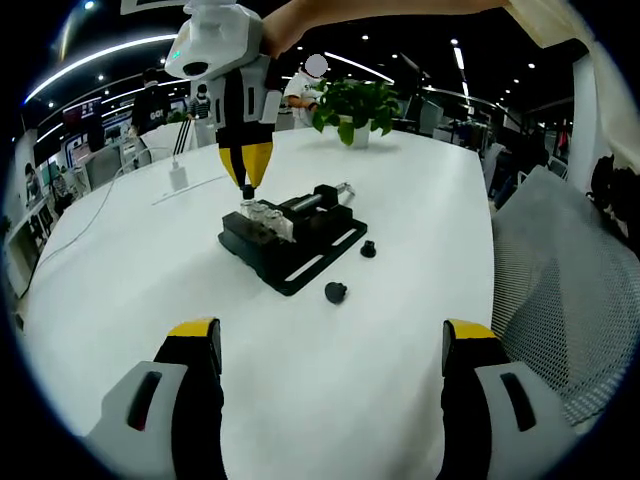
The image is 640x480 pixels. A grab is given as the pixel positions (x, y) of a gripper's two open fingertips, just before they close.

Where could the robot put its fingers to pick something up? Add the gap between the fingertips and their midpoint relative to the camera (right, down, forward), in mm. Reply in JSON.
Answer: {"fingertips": [[350, 260], [382, 243]], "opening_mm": 55, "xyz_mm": [46, 22, 238]}

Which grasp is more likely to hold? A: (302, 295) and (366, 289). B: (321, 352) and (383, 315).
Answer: A

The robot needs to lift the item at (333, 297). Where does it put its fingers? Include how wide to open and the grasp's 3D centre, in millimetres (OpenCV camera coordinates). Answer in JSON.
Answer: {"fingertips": [[333, 281], [339, 313]], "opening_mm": 37, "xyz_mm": [8, 57, 182]}

